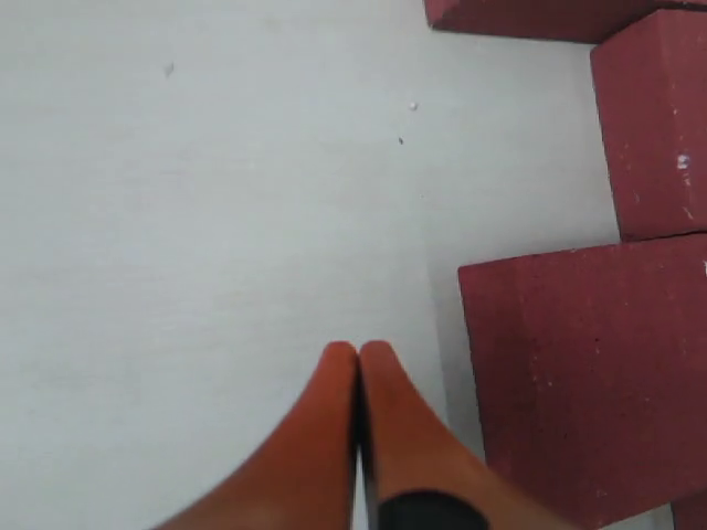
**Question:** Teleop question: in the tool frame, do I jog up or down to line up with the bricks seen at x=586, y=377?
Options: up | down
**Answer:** down

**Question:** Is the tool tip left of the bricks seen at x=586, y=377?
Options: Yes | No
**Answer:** Yes

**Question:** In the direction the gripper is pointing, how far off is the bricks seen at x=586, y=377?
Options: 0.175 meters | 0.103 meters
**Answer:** 0.103 meters

